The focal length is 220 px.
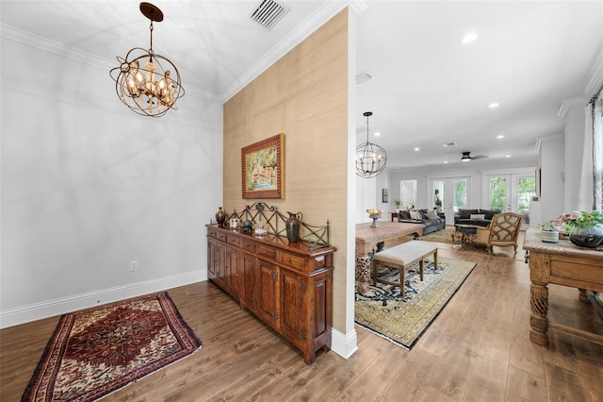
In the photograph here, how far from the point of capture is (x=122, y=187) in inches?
119

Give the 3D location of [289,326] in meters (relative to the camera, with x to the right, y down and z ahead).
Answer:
(-0.10, 1.11, 1.97)

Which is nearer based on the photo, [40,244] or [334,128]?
[334,128]

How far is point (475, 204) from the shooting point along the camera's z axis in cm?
1008

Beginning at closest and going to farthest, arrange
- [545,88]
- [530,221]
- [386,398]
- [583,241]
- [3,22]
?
[386,398] < [583,241] < [3,22] < [545,88] < [530,221]

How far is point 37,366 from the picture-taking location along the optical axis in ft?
5.90

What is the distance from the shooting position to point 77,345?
2.04 metres

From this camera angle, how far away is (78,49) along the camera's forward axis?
2.68m

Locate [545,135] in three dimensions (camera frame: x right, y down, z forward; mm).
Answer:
(6166, -1658, 5633)

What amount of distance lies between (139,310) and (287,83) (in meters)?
3.16

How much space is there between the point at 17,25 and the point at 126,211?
2.18 m

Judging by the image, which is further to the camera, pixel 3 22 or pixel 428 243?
pixel 428 243

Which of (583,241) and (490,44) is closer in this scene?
(583,241)

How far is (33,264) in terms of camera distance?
2.49 m

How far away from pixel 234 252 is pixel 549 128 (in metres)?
7.38

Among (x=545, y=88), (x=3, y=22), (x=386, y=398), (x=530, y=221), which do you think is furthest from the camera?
(x=530, y=221)

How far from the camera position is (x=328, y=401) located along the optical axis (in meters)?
1.47

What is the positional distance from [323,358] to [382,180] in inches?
450

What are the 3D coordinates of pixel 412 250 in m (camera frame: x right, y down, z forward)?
(1.73, 0.77, 3.48)

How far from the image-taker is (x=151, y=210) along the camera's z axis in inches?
127

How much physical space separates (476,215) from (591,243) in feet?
25.2

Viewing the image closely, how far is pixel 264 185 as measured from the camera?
9.32 feet

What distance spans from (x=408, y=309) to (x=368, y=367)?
1.18 metres
